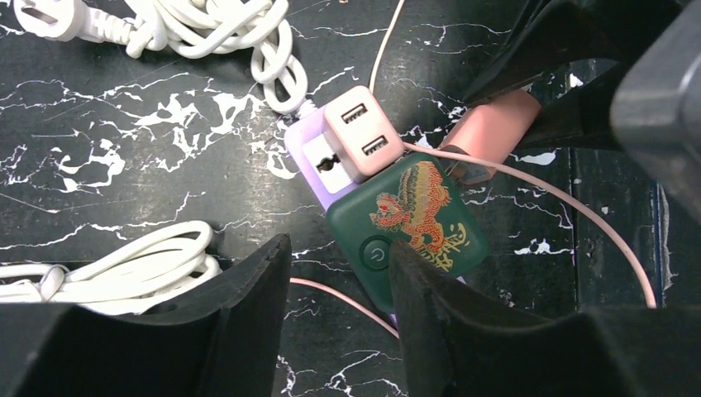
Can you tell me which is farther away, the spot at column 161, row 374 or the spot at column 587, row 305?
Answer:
the spot at column 587, row 305
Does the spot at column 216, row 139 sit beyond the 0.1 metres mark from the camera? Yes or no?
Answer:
yes
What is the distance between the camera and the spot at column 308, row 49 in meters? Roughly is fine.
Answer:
about 0.24 metres
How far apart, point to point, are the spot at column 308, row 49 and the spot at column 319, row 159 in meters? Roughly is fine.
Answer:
about 0.09 metres
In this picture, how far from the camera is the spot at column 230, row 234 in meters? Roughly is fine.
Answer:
about 0.23 metres
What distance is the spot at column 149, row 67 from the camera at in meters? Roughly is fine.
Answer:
about 0.23 metres
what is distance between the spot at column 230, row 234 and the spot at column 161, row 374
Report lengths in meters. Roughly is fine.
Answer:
about 0.19 metres
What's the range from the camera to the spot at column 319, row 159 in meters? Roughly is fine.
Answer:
about 0.21 metres
